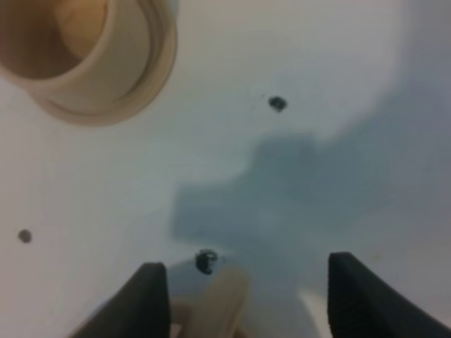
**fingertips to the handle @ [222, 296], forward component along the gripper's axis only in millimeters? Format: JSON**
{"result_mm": 42}

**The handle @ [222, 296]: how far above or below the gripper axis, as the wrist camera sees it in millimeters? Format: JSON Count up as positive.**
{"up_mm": -39}

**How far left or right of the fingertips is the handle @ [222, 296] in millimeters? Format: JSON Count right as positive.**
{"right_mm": -5}

